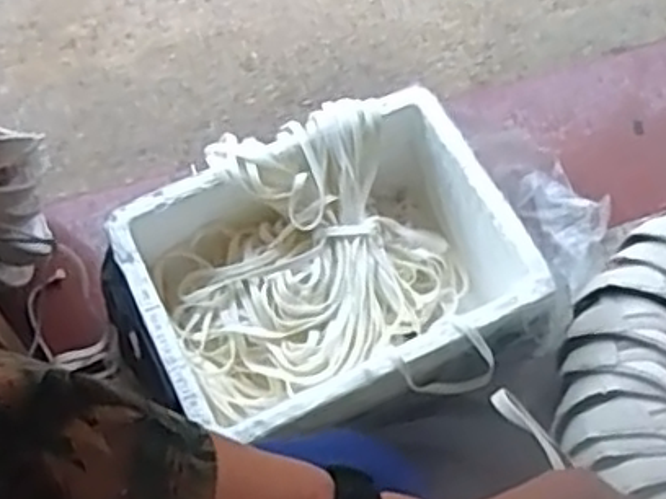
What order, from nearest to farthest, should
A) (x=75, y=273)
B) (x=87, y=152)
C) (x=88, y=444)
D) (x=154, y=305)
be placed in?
(x=88, y=444) < (x=154, y=305) < (x=75, y=273) < (x=87, y=152)

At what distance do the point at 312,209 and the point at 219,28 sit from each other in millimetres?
414

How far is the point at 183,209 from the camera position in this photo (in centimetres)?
86.8

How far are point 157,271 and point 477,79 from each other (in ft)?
1.55

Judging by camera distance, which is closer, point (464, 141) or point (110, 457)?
point (110, 457)

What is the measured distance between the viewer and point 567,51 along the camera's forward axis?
116.2cm

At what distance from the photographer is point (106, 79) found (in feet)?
3.75

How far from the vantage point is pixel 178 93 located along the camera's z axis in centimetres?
113.8

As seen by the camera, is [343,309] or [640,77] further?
[640,77]

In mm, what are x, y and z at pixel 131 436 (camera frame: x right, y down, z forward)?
(-76, 71, 353)

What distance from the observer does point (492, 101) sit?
110.0 centimetres

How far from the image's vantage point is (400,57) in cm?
115.4

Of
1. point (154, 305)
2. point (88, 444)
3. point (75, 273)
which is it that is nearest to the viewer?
point (88, 444)

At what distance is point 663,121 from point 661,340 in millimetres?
360

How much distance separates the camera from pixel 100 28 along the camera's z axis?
1.19 metres

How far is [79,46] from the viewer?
118.3cm

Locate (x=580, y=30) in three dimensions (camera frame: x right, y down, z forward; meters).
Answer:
(0.318, -0.282, 1.183)

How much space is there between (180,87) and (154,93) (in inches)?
1.31

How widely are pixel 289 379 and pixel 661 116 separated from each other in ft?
1.86

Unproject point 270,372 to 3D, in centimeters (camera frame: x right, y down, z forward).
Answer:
(-5.9, 11.5, 86.5)

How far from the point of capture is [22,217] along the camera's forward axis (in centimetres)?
83.4

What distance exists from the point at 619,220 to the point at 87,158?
61.4 cm

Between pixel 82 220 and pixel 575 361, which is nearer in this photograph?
pixel 575 361
